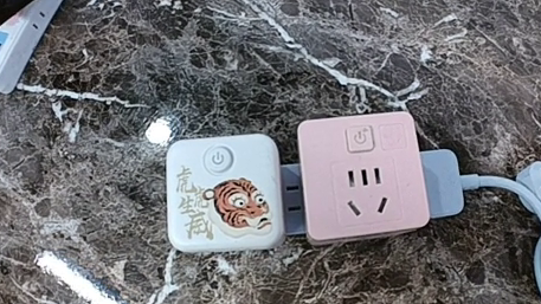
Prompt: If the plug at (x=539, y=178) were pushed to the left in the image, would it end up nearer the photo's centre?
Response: yes

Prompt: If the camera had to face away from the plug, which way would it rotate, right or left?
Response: left

